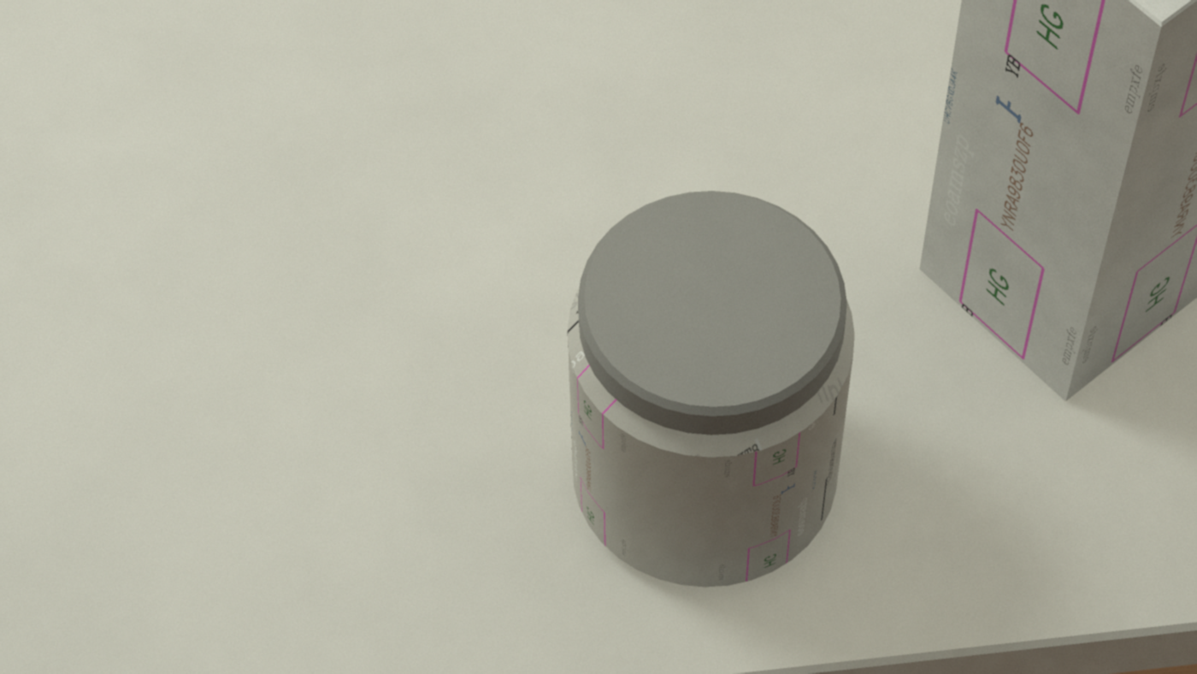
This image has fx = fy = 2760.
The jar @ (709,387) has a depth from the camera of 81.2 cm.
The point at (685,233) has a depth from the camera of 84.2 cm.
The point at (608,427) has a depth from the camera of 83.4 cm.
